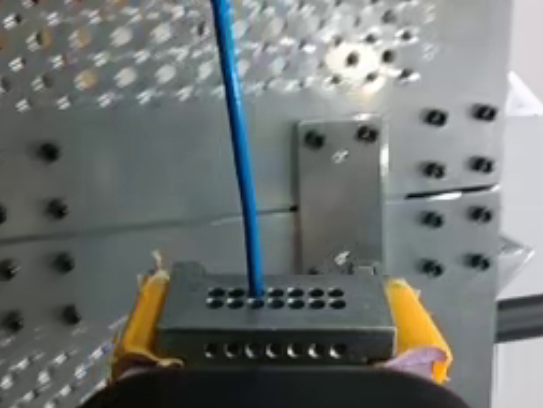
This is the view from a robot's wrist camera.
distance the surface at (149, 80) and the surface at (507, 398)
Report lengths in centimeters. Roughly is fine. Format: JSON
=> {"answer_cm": 34}
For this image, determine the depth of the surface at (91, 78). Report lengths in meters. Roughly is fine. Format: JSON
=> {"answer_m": 0.33}
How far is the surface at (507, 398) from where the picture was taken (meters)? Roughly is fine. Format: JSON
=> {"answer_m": 0.47}
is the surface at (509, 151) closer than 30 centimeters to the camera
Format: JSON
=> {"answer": false}
